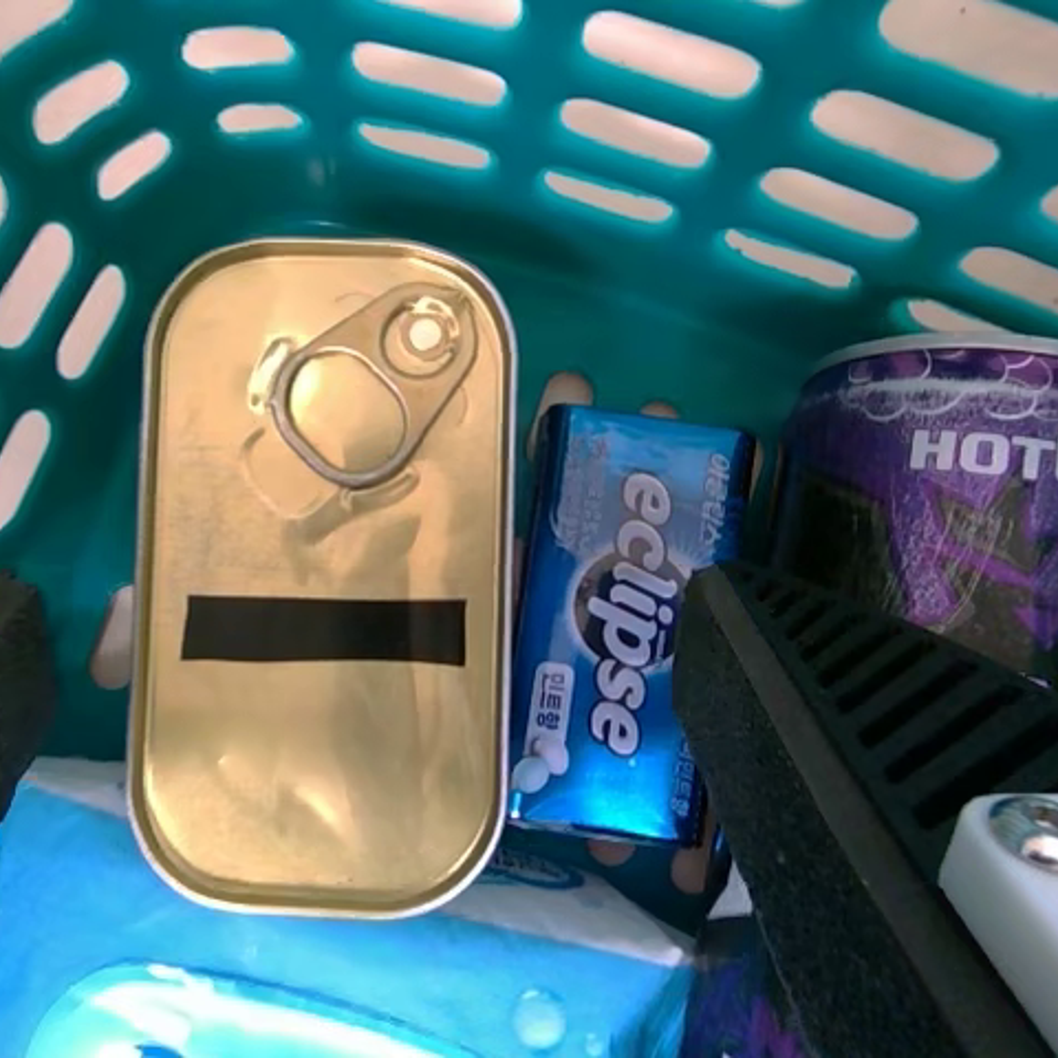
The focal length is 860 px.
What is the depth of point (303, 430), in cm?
13.3
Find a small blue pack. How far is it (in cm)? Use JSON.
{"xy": [613, 618], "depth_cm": 15.6}
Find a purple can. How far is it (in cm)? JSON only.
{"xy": [953, 499], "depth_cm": 12.7}
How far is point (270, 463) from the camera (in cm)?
13.3
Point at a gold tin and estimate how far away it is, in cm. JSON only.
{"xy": [314, 761], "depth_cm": 12.9}
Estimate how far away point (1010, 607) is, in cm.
12.2
